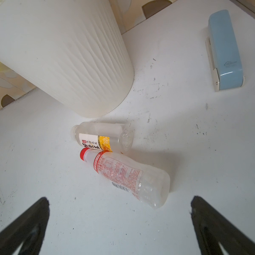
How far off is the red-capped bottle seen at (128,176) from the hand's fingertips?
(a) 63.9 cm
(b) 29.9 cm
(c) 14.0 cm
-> c
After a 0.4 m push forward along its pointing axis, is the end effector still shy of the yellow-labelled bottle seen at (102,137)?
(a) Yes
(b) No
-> b
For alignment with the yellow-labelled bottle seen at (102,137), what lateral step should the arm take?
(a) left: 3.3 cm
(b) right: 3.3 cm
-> a
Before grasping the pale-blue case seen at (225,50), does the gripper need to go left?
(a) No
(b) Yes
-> a
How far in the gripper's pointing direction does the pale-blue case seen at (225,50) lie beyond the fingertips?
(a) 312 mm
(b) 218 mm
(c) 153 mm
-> b
